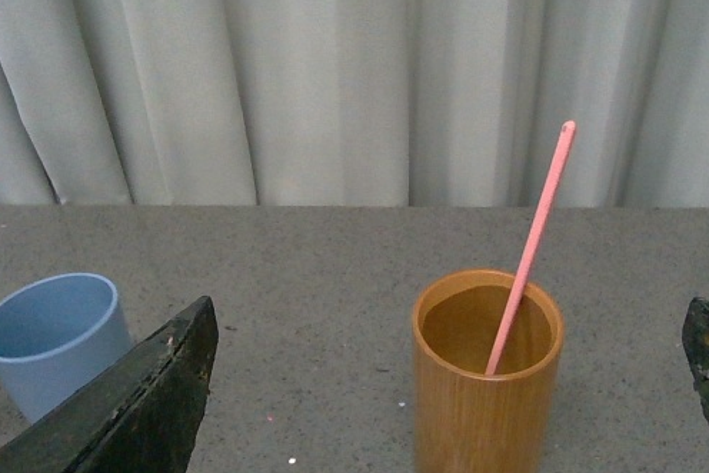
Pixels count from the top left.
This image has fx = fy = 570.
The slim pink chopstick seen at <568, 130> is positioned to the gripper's right.
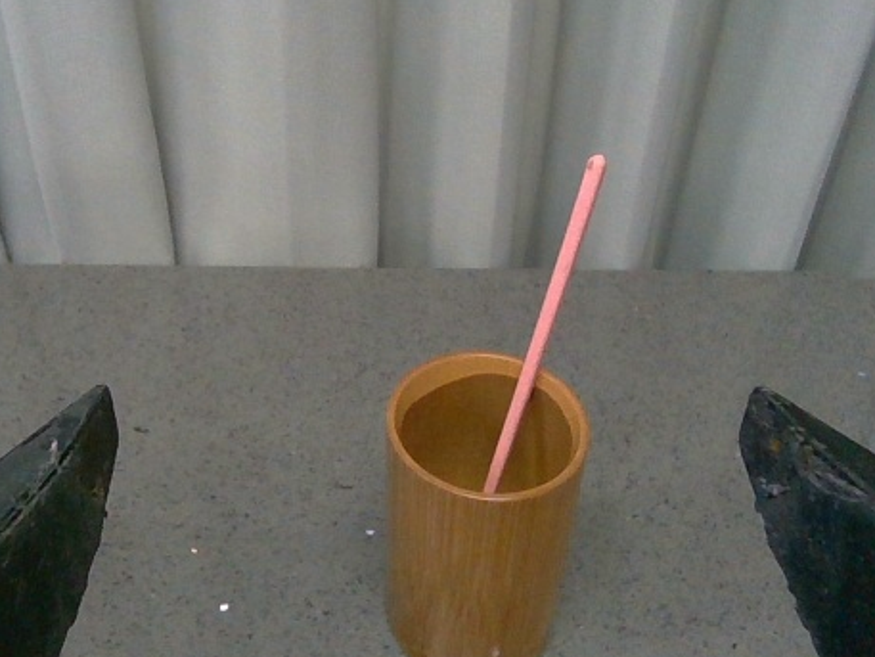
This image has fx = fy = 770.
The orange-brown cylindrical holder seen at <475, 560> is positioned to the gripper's right.
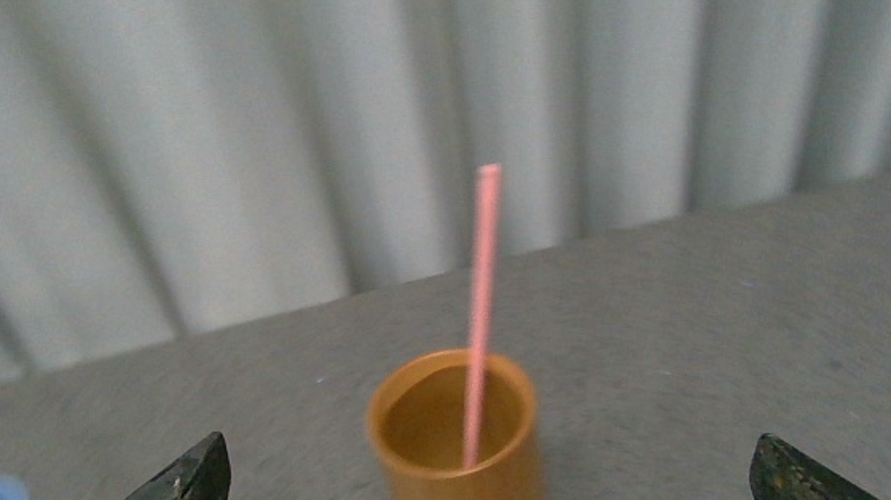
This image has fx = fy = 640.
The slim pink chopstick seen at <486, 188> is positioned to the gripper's right.
